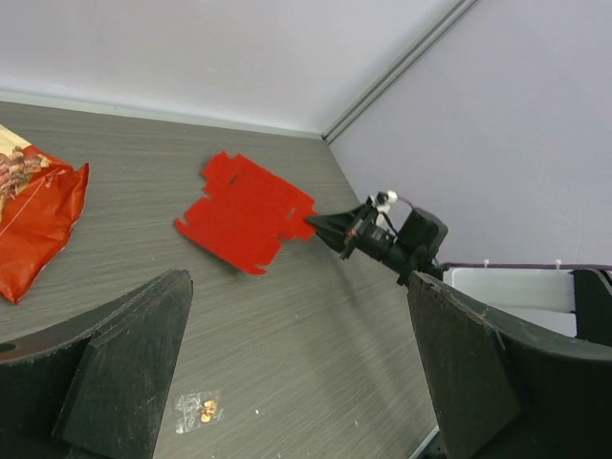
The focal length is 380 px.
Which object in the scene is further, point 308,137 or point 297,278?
point 308,137

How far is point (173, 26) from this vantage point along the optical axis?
0.56 m

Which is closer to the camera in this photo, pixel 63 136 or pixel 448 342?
pixel 448 342

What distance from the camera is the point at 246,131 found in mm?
815

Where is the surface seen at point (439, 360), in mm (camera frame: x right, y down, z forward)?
(41, 40, 115)

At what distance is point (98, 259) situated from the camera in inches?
18.63

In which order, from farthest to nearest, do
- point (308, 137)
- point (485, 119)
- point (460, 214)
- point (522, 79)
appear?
point (308, 137) → point (460, 214) → point (485, 119) → point (522, 79)

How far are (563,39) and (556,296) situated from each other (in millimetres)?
519

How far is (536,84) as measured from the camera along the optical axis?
731mm

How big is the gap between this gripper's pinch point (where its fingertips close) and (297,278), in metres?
0.54

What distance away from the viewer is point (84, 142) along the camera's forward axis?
0.55 m

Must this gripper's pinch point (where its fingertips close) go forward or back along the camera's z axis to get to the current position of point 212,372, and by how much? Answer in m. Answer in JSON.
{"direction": "forward", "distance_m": 0.343}

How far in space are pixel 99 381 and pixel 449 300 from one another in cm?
9.1

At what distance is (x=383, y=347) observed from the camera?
0.73m

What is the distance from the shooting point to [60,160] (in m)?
0.51

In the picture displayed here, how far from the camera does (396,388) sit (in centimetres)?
69.7

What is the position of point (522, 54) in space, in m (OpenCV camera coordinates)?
(0.430, -0.354, 0.741)

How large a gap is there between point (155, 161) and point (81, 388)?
0.59 m

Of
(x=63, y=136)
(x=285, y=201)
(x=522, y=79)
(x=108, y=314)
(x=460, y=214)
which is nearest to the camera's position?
(x=108, y=314)

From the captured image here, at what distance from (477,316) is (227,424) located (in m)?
0.46

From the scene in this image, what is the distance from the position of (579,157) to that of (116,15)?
80.9 centimetres

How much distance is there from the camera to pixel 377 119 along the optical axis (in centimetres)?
96.5

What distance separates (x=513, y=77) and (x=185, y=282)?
0.84 m

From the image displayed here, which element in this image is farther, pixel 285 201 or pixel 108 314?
pixel 285 201

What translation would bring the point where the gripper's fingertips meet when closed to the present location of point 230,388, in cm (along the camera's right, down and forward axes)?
(-9.8, 19.1, 34.8)

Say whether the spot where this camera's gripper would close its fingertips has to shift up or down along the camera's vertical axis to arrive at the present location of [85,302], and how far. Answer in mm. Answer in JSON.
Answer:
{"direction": "down", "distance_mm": 65}

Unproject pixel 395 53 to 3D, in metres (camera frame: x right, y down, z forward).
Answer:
(0.207, -0.417, 0.872)
